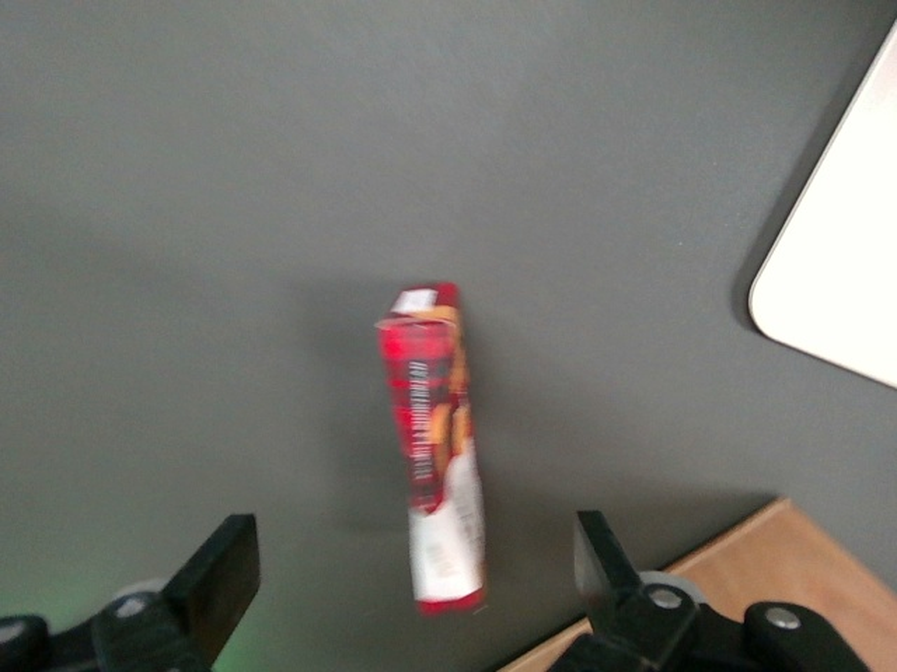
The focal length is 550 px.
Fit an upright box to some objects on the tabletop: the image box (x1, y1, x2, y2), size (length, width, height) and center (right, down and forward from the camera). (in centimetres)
- red snack box: [377, 283, 485, 613]; [20.1, 4.9, 10.7]; [-0.7, 6.9, 38.0] cm

